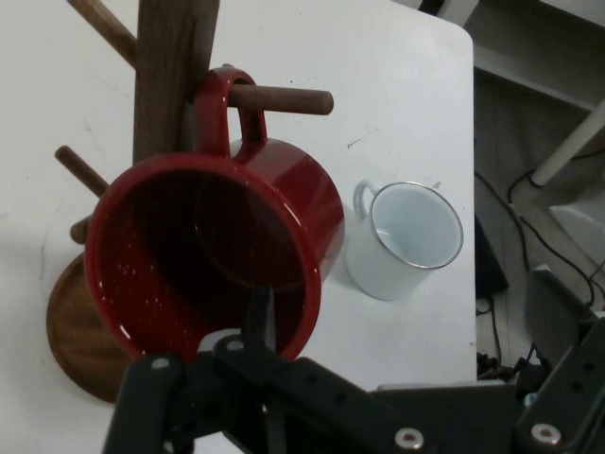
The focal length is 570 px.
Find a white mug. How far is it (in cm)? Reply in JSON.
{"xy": [408, 236], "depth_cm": 52.7}
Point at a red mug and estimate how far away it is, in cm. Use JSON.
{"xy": [192, 229], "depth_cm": 29.4}
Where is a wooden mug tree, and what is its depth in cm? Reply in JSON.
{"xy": [168, 56], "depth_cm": 21.5}
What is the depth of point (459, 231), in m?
0.480
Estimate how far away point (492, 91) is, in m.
1.568
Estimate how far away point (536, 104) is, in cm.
159.3
